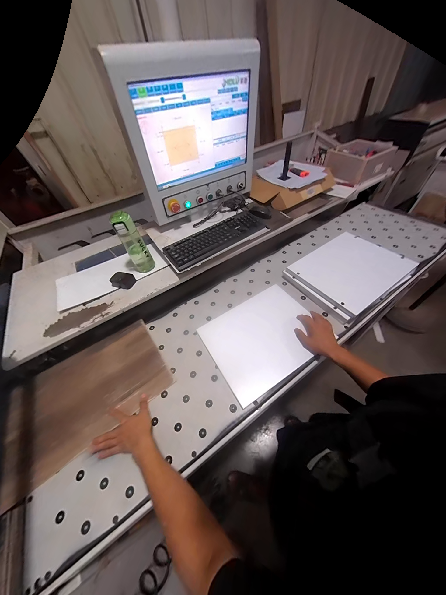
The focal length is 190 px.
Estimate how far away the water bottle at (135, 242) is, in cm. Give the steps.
Edge pixels: (115, 212), (149, 272)
Actual span ≈ 24.9 cm
Apparent span = √((149 − 115)² + (272 − 212)²) = 69 px
Distance = focal length × actual span ÷ apparent span = 190 × 24.9 ÷ 69 = 68.6 cm
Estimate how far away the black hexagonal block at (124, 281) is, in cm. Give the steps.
Edge pixels: (109, 278), (135, 282)
Actual span ≈ 9.9 cm
Apparent span = √((135 − 109)² + (282 − 278)²) = 26 px
Distance = focal length × actual span ÷ apparent span = 190 × 9.9 ÷ 26 = 72.3 cm
